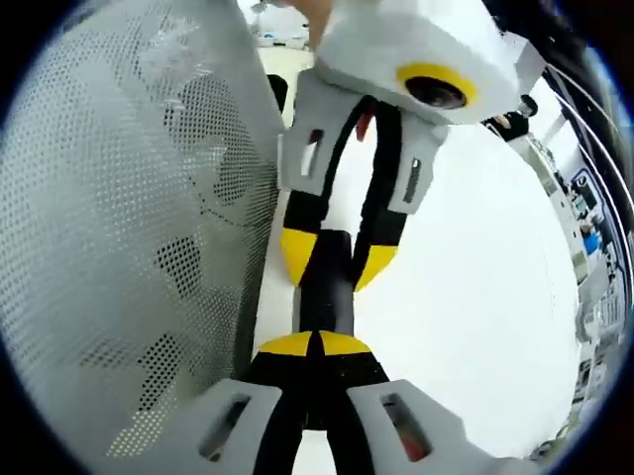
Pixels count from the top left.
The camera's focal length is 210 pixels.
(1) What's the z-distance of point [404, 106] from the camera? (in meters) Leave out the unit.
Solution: 0.079
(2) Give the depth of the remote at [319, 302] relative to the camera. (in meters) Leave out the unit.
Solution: 0.139
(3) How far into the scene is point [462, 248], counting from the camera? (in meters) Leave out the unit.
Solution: 0.205
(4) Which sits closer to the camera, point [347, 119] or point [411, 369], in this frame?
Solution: point [347, 119]
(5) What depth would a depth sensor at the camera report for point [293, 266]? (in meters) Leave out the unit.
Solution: 0.134
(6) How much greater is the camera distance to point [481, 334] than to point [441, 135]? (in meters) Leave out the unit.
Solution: 0.064
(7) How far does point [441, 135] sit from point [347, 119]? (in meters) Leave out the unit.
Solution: 0.057
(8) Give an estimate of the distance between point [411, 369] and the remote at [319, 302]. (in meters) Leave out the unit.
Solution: 0.104
